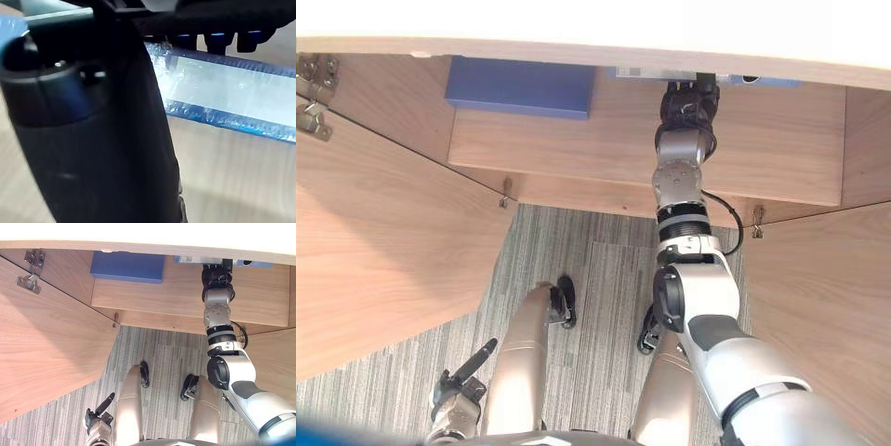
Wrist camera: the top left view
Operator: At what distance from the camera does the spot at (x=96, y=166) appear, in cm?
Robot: 5.7 cm
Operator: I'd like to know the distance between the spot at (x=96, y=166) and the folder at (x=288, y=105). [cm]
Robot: 7.7 cm
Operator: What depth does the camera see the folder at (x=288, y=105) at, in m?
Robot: 0.089 m
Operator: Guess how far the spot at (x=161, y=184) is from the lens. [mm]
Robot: 69 mm
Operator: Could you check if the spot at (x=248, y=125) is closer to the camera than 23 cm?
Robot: yes
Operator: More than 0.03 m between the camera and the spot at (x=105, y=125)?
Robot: yes
